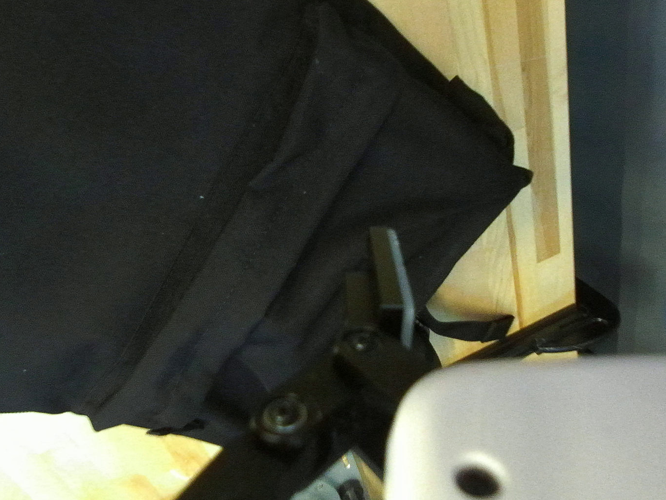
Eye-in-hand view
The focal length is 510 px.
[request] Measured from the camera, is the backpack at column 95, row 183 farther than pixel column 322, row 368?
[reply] yes
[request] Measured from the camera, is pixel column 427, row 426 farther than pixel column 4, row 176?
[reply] no
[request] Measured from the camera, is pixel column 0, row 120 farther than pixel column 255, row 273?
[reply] no
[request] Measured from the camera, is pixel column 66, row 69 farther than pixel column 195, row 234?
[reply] no
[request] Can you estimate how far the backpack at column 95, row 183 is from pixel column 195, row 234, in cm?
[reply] 5.5
